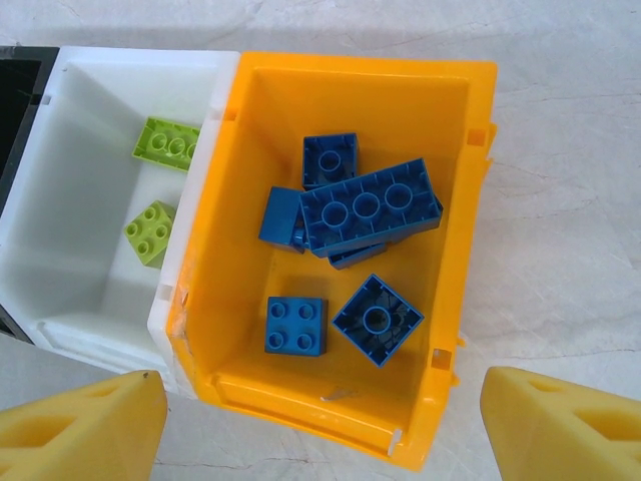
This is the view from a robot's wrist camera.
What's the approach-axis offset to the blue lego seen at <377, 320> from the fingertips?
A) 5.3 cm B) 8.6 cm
B) 8.6 cm

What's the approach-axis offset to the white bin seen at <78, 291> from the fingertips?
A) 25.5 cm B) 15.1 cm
B) 15.1 cm

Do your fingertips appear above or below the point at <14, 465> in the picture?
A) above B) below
A) above

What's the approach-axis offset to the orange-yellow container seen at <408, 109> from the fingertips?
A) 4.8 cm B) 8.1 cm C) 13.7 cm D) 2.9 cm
C) 13.7 cm

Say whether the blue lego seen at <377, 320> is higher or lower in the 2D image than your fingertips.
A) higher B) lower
A) higher

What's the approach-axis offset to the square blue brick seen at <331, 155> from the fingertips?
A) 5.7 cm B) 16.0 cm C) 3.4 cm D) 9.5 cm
B) 16.0 cm

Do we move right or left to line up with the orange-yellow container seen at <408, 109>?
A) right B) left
A) right

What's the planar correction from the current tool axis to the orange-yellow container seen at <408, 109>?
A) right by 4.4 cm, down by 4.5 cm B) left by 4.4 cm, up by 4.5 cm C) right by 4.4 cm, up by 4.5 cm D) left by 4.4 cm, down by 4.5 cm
C) right by 4.4 cm, up by 4.5 cm

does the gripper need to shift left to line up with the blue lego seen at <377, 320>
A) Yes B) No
B) No

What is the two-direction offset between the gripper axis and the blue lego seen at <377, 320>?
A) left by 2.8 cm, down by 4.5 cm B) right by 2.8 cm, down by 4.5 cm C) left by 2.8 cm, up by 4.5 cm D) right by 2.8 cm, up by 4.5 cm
B) right by 2.8 cm, down by 4.5 cm

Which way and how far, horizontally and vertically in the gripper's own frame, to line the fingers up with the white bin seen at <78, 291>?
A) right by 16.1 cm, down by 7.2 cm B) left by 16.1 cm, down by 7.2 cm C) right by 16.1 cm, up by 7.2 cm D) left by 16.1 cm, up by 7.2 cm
B) left by 16.1 cm, down by 7.2 cm

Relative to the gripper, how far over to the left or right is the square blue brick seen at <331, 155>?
right by 0.7 cm

